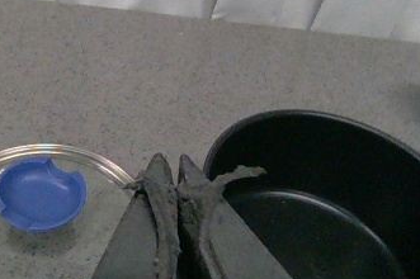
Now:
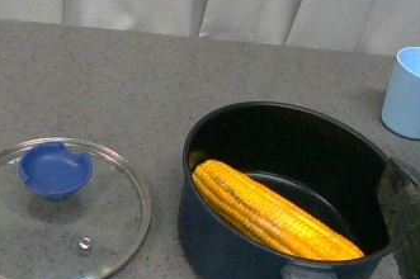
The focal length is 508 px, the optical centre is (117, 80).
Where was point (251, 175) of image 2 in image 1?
[282, 195]
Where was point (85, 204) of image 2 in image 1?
[78, 231]
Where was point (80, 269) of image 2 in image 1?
out of view
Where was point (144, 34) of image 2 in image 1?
[149, 15]
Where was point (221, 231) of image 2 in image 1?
out of view
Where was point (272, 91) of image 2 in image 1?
[297, 86]
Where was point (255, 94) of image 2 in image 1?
[278, 89]
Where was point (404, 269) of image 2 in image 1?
on the gripper
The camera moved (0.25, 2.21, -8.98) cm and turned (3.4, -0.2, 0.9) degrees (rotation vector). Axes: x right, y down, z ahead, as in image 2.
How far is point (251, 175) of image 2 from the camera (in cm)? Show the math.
Match in image 1: (282, 195)
Lens distortion: small
Without the rotation = (282, 195) rotated by (-3.4, 0.2, -0.9) degrees = (289, 225)
Disparity in y = 225 − 175 = 50 px
Pixels from centre = 225 − 80 = 145 px
Depth = (focal length × move down − pixels from centre × move ahead) / disparity = (508 × 2.21 − 145 × (-8.98)) / 50 = (1122.68 − (-1302.1)) / 50 = 2424.78 / 50 = 48.5 cm
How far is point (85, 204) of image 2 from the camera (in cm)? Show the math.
Match in image 1: (78, 231)
Lens distortion: small
Without the rotation = (78, 231) rotated by (-3.4, 0.2, -0.9) degrees = (82, 265)
Disparity in y = 265 − 204 = 61 px
Pixels from centre = 265 − 80 = 185 px
Depth = (focal length × move down − pixels from centre × move ahead) / disparity = (508 × 2.21 − 185 × (-8.98)) / 61 = (1122.68 − (-1661.3)) / 61 = 2783.98 / 61 = 45.6 cm
